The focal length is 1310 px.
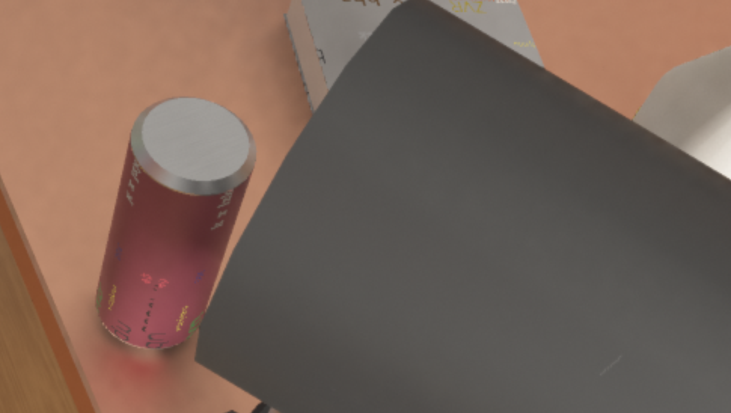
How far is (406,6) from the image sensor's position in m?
0.282

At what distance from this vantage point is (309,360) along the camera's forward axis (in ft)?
0.874

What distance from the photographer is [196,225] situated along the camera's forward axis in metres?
0.566

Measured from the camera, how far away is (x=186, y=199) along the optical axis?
21.69 inches

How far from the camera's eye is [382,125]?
25.8 cm

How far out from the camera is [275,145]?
74.9 cm

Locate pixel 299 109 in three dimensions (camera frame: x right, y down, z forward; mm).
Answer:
(-38, -57, 770)

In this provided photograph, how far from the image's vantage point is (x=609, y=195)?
26.1cm

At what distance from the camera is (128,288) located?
24.00 inches

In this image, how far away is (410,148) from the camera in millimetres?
258
